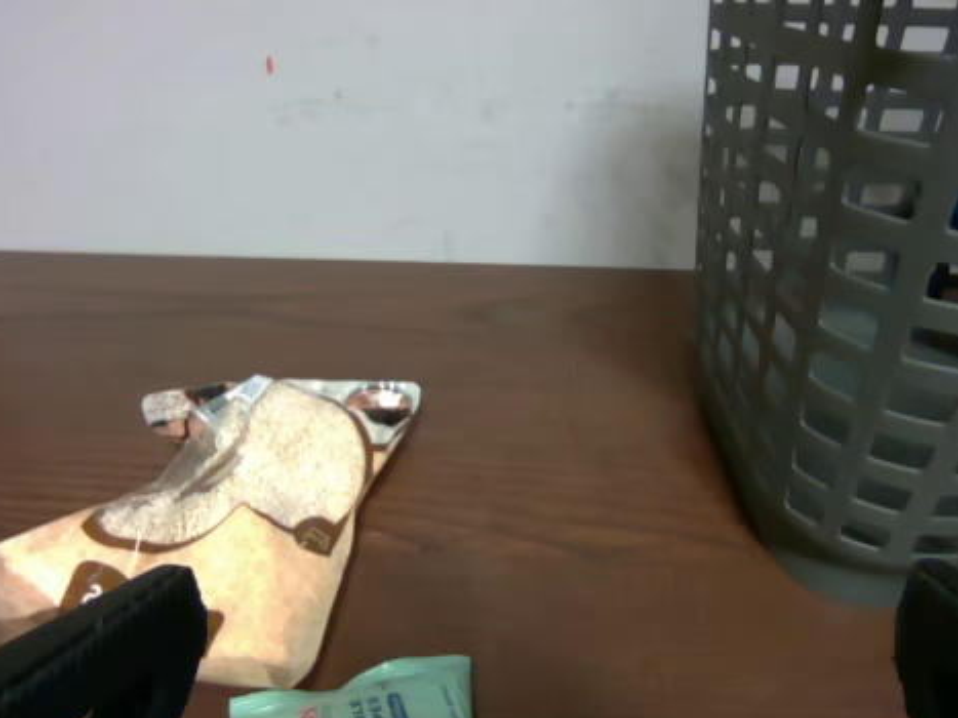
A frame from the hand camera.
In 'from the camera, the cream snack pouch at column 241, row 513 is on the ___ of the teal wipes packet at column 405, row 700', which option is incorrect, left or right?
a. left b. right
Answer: b.
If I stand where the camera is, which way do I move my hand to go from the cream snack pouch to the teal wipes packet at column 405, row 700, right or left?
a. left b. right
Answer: b.
